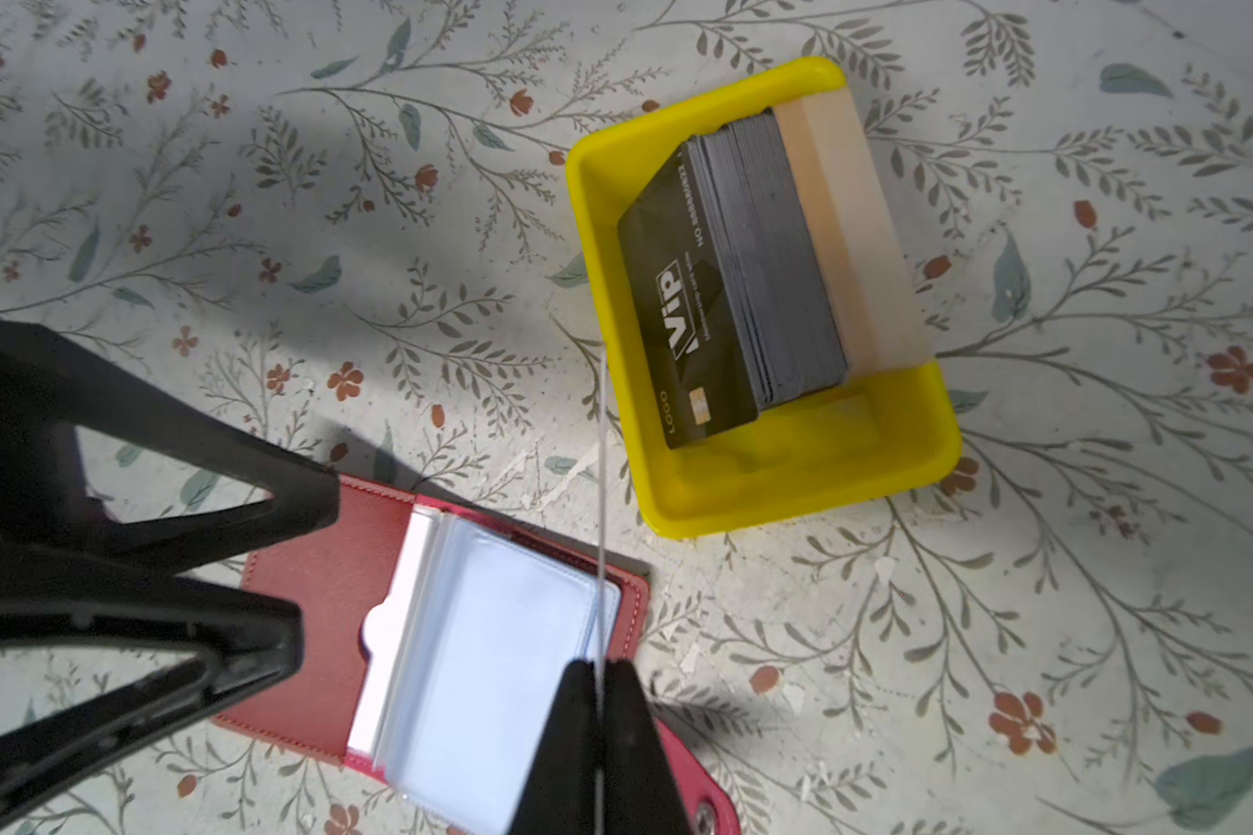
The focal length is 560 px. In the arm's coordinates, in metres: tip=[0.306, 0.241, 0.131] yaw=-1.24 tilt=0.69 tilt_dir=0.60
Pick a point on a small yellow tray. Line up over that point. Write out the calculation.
Small yellow tray: at (867, 439)
Going straight down, the gripper lands at: (678, 587)
Gap right in the image ≈ 0.068 m
Gap up in the image ≈ 0.050 m
Image right, in the arm's axes = (cos(yaw), sin(yaw)) = (cos(-1.24), sin(-1.24)) = (0.325, -0.946)
Image up, in the arm's axes = (-sin(yaw), cos(yaw)) = (0.946, 0.325)
Move = gap right · image right + gap up · image up = 0.068 · (0.325, -0.946) + 0.050 · (0.946, 0.325) = (0.069, -0.048) m
Target = tip + move = (0.306, 0.241) + (0.069, -0.048) = (0.375, 0.193) m
Distance to move = √(0.069² + (-0.048)²) = 0.084 m
Lined up before moving (within 0.02 m)? 0.084 ≥ 0.02, so no
